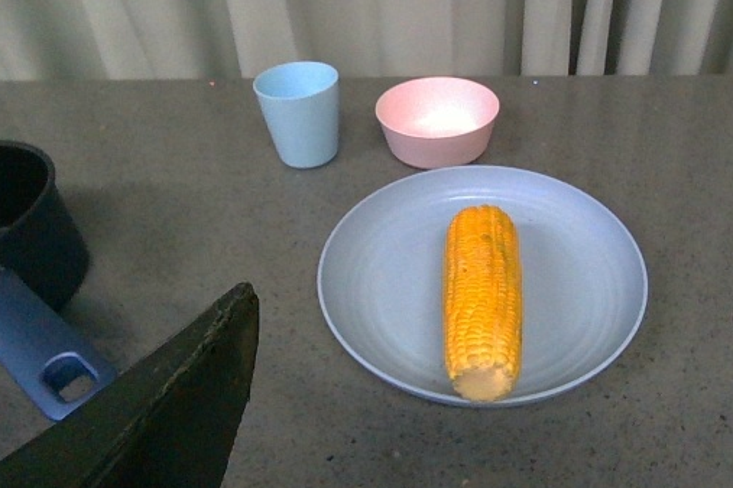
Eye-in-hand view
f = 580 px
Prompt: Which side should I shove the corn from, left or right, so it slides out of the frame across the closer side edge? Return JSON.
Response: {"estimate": "left"}

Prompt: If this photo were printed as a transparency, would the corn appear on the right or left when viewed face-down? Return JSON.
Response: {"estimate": "left"}

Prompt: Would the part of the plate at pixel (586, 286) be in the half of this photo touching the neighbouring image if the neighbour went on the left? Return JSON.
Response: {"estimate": "no"}

